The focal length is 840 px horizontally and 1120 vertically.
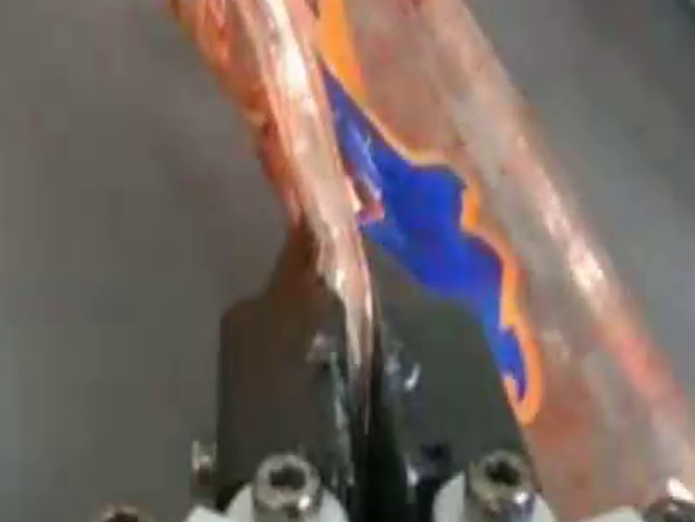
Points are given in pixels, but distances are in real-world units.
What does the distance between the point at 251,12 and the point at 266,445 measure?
0.05m

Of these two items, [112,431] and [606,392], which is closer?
[112,431]

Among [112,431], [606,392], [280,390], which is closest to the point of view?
[280,390]

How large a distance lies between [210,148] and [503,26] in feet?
0.41

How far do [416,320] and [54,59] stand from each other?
9.8cm

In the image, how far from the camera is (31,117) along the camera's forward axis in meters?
0.16

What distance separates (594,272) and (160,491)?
0.12m

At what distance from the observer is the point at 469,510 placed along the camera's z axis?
0.315 ft

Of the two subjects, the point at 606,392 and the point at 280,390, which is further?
the point at 606,392

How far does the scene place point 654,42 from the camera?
1.033 feet

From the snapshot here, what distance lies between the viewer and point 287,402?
106 mm

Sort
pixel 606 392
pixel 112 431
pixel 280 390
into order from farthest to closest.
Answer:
pixel 606 392
pixel 112 431
pixel 280 390

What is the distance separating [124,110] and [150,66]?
1.5 centimetres

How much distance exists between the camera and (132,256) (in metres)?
0.16

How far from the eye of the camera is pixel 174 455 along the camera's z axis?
138mm

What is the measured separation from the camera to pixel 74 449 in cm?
13.1

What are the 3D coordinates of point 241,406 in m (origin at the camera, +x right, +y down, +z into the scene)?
(-0.014, 0.014, 0.106)

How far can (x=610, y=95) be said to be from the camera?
27.7 centimetres

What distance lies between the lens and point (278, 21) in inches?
5.13

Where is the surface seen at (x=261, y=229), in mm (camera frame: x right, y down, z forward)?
(-18, -5, 176)

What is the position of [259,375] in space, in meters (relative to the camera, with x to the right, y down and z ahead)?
(-0.012, 0.011, 0.110)

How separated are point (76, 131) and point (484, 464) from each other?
106mm
